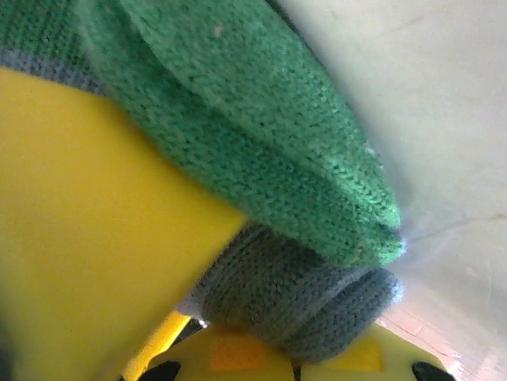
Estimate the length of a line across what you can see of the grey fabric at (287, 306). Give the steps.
Physical size: about 1.9 cm
Edge pixels: (273, 346), (308, 249)
Size in pixels = sqrt((308 - 273)^2 + (346 - 249)^2) = 103 px
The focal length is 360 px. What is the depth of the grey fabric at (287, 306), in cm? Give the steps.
Distance from the camera = focal length * physical size / size in pixels = 360 * 1.9 / 103 = 6.6 cm
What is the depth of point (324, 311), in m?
0.069
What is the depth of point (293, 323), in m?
0.066
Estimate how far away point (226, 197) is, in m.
0.061
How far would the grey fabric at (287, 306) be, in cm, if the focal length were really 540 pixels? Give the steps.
Distance from the camera = focal length * physical size / size in pixels = 540 * 1.9 / 103 = 10.0 cm
